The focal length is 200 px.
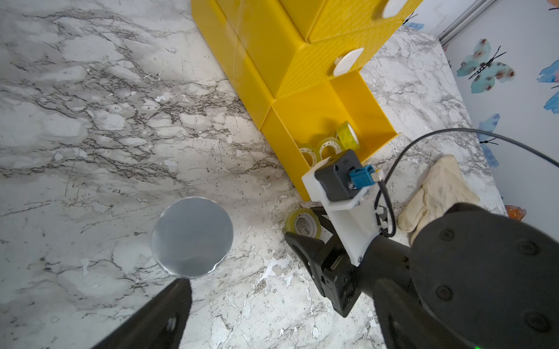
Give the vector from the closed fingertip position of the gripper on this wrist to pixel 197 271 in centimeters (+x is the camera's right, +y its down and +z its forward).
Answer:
(-6.7, 1.9, 6.0)

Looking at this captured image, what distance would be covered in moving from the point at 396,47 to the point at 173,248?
0.653 meters

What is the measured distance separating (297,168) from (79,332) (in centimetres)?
26.7

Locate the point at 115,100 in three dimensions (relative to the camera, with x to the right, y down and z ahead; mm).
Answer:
(-205, -90, 240)

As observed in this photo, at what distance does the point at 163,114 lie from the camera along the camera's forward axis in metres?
0.257

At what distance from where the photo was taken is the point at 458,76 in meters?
0.649

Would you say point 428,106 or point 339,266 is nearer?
point 339,266

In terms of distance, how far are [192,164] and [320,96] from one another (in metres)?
0.249

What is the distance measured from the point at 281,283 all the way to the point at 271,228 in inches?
2.65

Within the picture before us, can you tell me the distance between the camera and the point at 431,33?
643 mm

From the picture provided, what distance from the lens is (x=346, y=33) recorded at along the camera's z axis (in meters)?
0.185

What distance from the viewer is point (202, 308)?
0.218 metres

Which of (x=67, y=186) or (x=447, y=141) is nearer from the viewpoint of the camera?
(x=67, y=186)

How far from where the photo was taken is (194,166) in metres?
0.254

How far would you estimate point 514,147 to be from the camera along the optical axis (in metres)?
0.538

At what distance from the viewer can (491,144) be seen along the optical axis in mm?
581

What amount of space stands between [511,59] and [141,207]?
0.918 meters

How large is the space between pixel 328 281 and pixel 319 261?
0.017 meters

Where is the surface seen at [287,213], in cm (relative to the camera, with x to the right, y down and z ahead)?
(0.7, 4.7, 28.3)

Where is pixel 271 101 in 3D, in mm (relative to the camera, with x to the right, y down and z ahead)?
(-12, -86, 233)

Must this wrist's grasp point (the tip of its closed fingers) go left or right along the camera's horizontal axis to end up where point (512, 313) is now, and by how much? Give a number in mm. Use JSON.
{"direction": "right", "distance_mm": 94}

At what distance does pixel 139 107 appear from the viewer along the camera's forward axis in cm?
24.8

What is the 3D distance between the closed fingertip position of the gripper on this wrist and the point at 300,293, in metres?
0.189

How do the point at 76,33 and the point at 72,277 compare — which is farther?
the point at 76,33

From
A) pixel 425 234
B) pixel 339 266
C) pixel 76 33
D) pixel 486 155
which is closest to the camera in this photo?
pixel 425 234

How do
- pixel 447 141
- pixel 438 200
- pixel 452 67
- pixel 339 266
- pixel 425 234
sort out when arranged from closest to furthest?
pixel 425 234
pixel 339 266
pixel 438 200
pixel 447 141
pixel 452 67

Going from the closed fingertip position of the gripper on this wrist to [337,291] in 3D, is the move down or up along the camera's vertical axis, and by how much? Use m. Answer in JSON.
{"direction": "down", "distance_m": 0.044}
